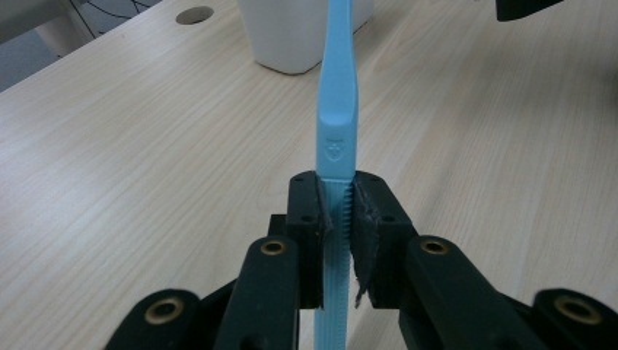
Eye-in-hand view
Query: What distance separates point (x=433, y=161) from the camera?
A: 22.1 centimetres
B: 32.8 centimetres
Result: A
Query: In this picture, how far from the camera is the white holder at (x=292, y=34)?
A: 26.3 centimetres
B: 12.5 centimetres
Result: A
Query: camera to point (x=526, y=155) distance pls
A: 4.5 centimetres
B: 7.6 centimetres
C: 21.7 centimetres
D: 12.8 centimetres
Result: C
Query: Estimate the distance from the camera to point (x=99, y=334).
A: 34.0 centimetres
B: 16.8 centimetres
Result: B
Query: For this image, determine the depth of point (x=264, y=225).
A: 35.1 centimetres
B: 11.5 centimetres
C: 20.1 centimetres
Result: C
Query: Which of point (x=54, y=260) and point (x=560, y=254) is at the front, depth-wise?
A: point (x=560, y=254)
B: point (x=54, y=260)
Result: A
Query: Depth reading at point (x=187, y=200)?
A: 21.9 centimetres
B: 10.8 centimetres
C: 15.4 centimetres
Result: A
